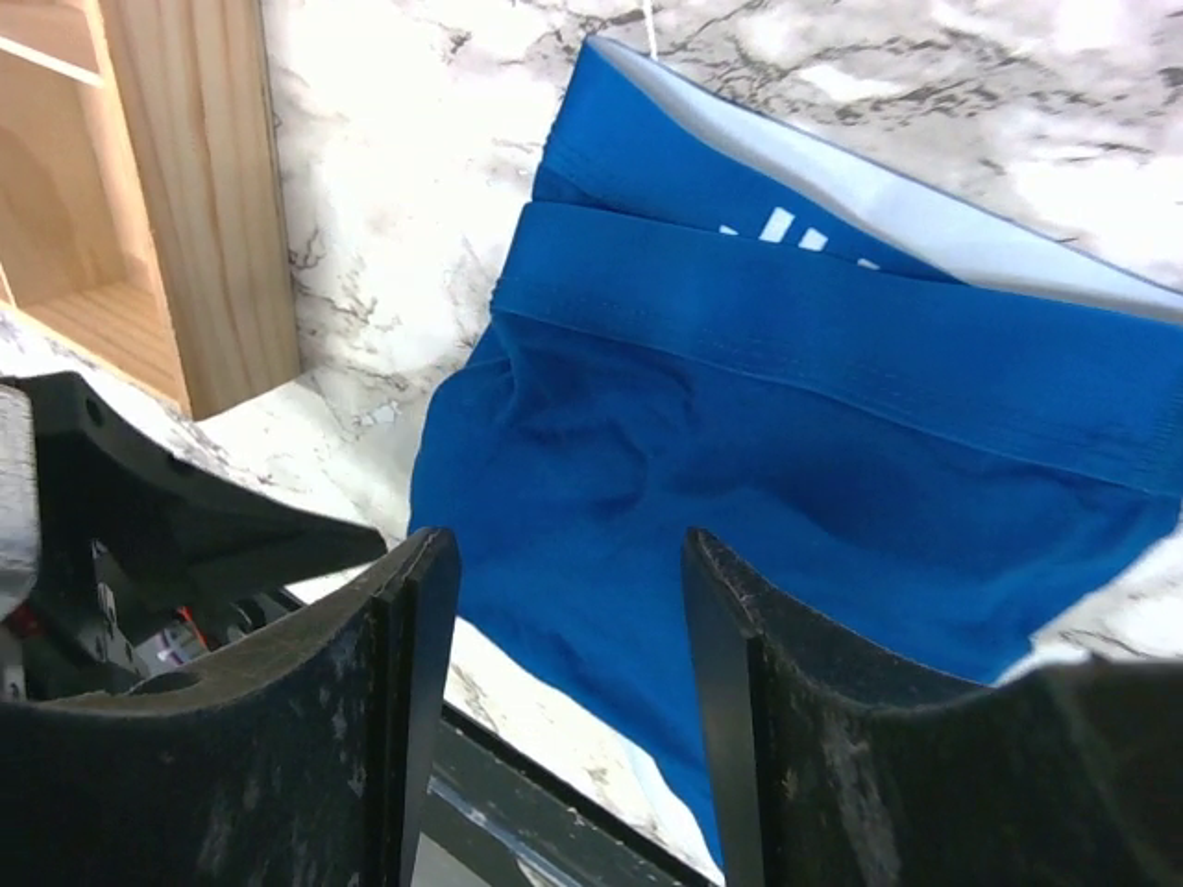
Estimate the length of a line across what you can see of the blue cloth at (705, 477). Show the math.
Physical size ~ 15.7 cm
Endpoints: (469, 365), (1030, 632)
Size in pixels = sqrt((1030 - 469)**2 + (632 - 365)**2) = 621 px
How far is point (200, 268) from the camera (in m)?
0.236
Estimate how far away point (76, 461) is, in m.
0.172
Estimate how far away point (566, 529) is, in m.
0.209
